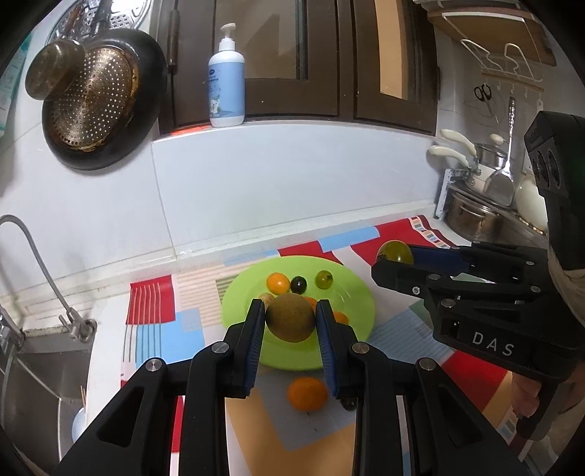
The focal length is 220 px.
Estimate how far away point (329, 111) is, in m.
0.41
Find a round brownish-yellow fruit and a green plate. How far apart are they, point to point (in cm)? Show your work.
Round brownish-yellow fruit: at (289, 314), depth ≈ 11.0 cm
Green plate: at (348, 294), depth ≈ 33.0 cm
Offset across the image ≈ 9.7 cm
Depth offset = 33.0 - 11.0 = 22.0 cm
Total distance = √(offset across the image² + depth offset²) = √(9.7² + 22.0²) = 24.0 cm
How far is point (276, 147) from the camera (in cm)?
34.6
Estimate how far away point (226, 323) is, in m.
0.28
